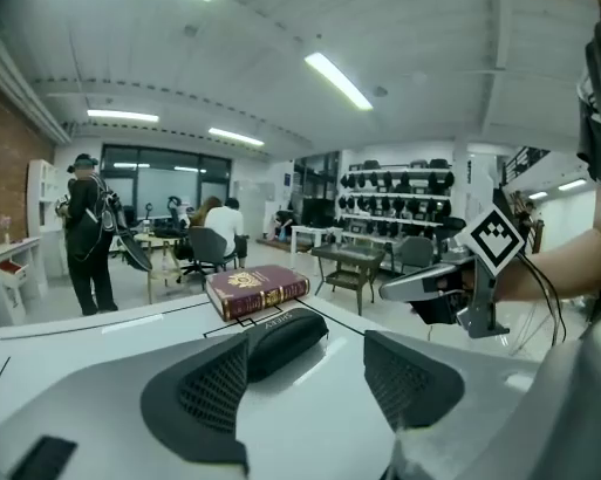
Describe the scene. A white table in a bright, open workspace holds a thick decorated book and a dark zip-up case, with gripper jaws in the foreground. A person's arm and another device with a black-and-white marker are on the right. Behind the table, a person stands at the left, others sit near desks, and shelves of dark items line the back wall.
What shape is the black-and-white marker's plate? Square
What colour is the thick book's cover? Dark red with gold decoration
the depth at the point at (255, 252)? Report lengths in cm. 422 cm.
Seen from the camera, which is farther off, the point at (240, 192) or the case at pixel (284, 338)? The point at (240, 192).
